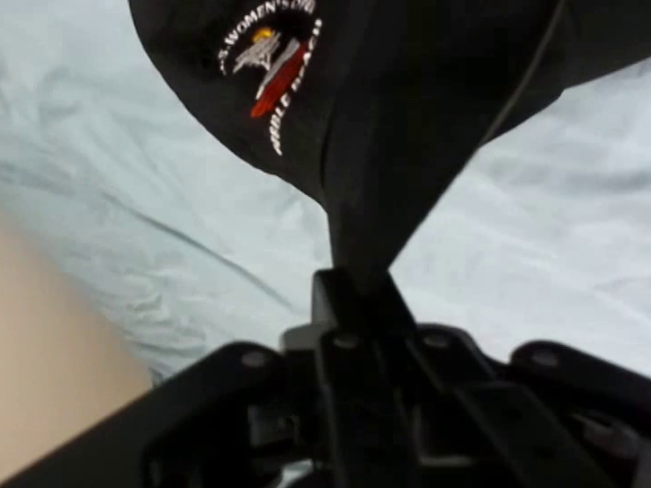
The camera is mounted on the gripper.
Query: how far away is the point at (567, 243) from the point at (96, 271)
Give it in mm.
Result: Approx. 867 millimetres
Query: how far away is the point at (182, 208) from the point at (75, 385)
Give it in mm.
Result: Approx. 1073 millimetres
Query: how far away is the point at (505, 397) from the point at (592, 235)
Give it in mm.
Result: Approx. 400 millimetres
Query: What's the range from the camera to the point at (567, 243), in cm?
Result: Approx. 49.4 centimetres
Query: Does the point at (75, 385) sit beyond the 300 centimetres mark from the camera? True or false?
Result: False
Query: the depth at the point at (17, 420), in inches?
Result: Approx. 59.1 inches
